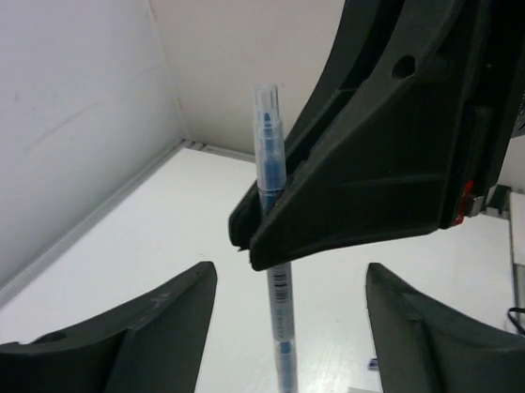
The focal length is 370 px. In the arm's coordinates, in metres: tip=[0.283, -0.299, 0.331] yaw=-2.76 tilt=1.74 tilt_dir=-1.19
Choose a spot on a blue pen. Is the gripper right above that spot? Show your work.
Blue pen: pixel (270, 154)
Where the gripper would land: (288, 270)
Gap right in the picture ≈ -0.004 m
Gap up in the picture ≈ 0.005 m
Picture right, in the arm's axes = (cos(yaw), sin(yaw)) = (cos(-2.76), sin(-2.76)) = (-0.928, -0.372)
Picture up, in the arm's axes = (-sin(yaw), cos(yaw)) = (0.372, -0.928)
Move = gap right · picture right + gap up · picture up = -0.004 · (-0.928, -0.372) + 0.005 · (0.372, -0.928) = (0.006, -0.003) m
Goal = tip + move = (0.283, -0.299) + (0.006, -0.003) = (0.289, -0.302) m
Distance to move = √(0.006² + (-0.003)²) = 0.007 m
Lined up (within 0.02 m)? 0.007 < 0.02, so yes
